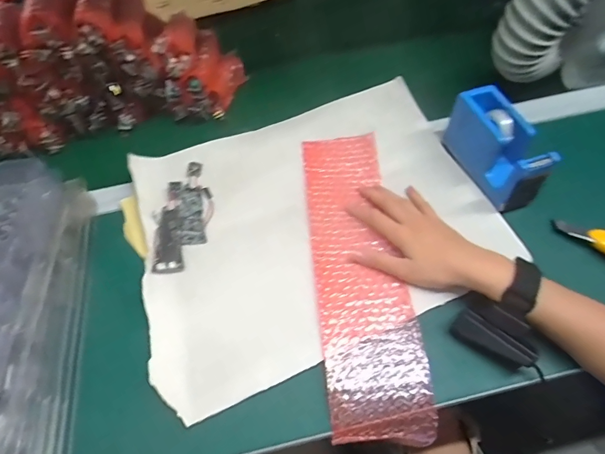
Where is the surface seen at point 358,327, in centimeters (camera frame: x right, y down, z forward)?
(5.5, 9.7, 38.8)

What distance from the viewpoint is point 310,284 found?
0.42 metres

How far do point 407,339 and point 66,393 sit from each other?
32.1 cm

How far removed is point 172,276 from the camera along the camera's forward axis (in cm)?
43.9

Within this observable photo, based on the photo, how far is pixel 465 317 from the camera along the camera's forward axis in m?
0.37

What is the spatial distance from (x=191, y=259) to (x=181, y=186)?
0.322ft

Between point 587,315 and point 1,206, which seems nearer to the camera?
point 587,315

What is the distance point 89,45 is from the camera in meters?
0.46

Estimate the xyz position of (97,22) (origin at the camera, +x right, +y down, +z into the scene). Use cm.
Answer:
(-24.1, -24.0, 47.2)

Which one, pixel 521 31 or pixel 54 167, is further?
pixel 54 167

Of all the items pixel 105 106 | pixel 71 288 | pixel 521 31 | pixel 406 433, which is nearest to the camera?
pixel 406 433

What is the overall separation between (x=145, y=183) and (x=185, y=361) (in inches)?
8.69

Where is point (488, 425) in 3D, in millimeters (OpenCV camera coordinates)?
(466, 498, 1004)

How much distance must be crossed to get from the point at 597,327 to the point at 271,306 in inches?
11.81

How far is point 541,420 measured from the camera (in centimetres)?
95.6

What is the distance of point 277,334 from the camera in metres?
0.40

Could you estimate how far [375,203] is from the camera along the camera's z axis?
468 mm

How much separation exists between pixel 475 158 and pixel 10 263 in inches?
19.45

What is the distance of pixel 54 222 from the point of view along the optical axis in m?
0.41

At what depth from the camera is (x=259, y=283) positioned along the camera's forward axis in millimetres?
439

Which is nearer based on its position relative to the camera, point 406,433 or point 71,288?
point 406,433

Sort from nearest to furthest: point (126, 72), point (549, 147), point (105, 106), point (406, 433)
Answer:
point (406, 433)
point (126, 72)
point (105, 106)
point (549, 147)

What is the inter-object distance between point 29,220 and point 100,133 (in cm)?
23.8
